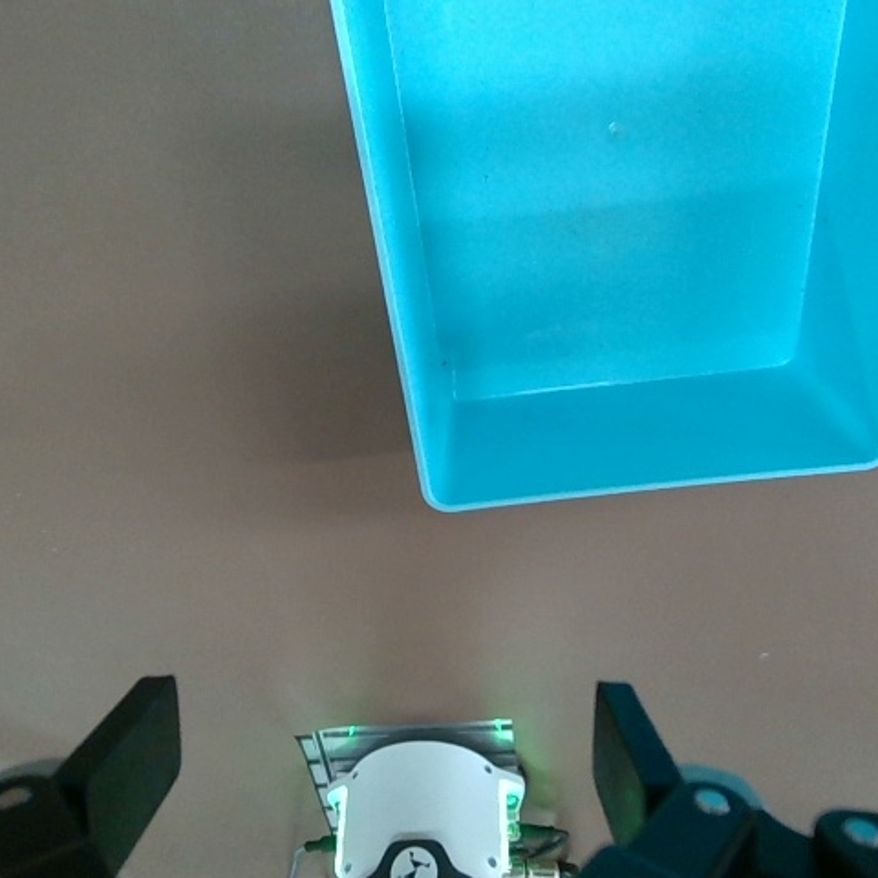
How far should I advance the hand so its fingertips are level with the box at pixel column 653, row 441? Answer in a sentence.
The box at pixel column 653, row 441 lies ahead of the gripper tips, along the gripper axis, by 235 mm.
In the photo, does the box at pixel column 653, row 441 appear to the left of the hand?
Nope.
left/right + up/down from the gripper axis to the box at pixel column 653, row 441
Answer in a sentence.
Aligning the claw with the box at pixel column 653, row 441 in the gripper's own frame takes 132 mm to the right and 33 mm up.
